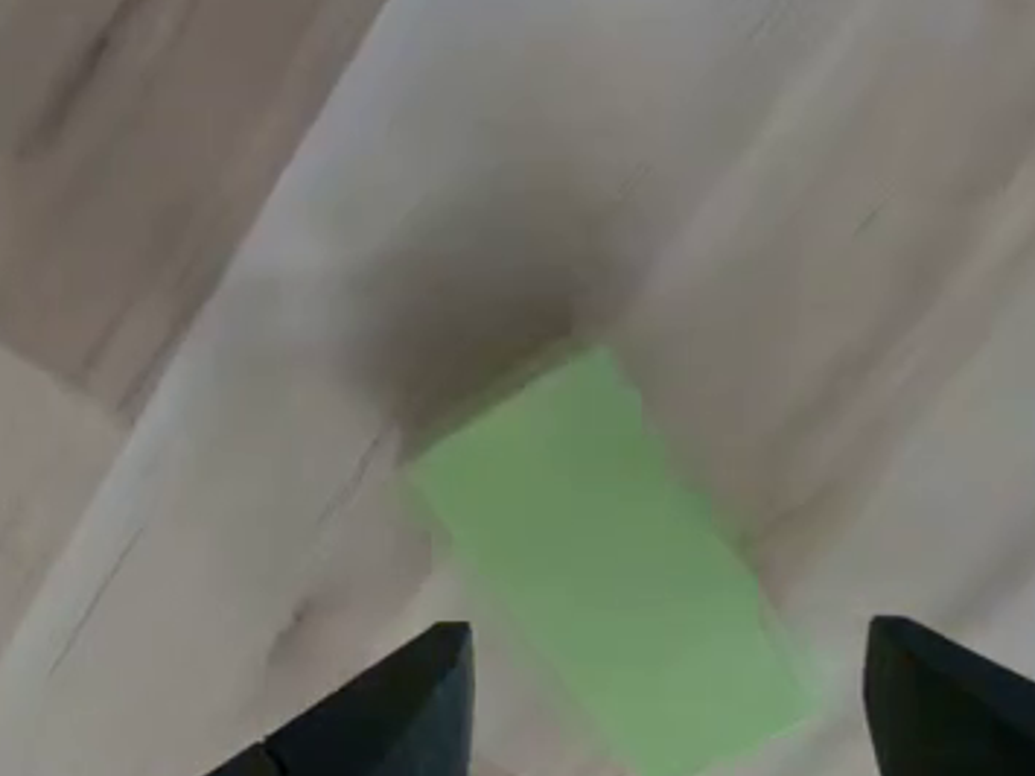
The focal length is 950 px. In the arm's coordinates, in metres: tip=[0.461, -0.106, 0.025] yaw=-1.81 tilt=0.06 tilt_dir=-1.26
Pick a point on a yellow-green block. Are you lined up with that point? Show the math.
Yellow-green block: pixel (607, 570)
Spot straight below the gripper: (663, 595)
Gap right in the image ≈ -0.007 m
Gap up in the image ≈ 0.004 m
Image right, in the arm's axes = (cos(yaw), sin(yaw)) = (cos(-1.81), sin(-1.81)) = (-0.237, -0.972)
Image up, in the arm's axes = (-sin(yaw), cos(yaw)) = (0.972, -0.237)
Move = gap right · image right + gap up · image up = -0.007 · (-0.237, -0.972) + 0.004 · (0.972, -0.237) = (0.006, 0.006) m
Goal = tip + move = (0.461, -0.106) + (0.006, 0.006) = (0.467, -0.100) m
Length of the move = √(0.006² + 0.006²) = 0.008 m
Lined up (within 0.02 m)? 0.008 < 0.02, so yes
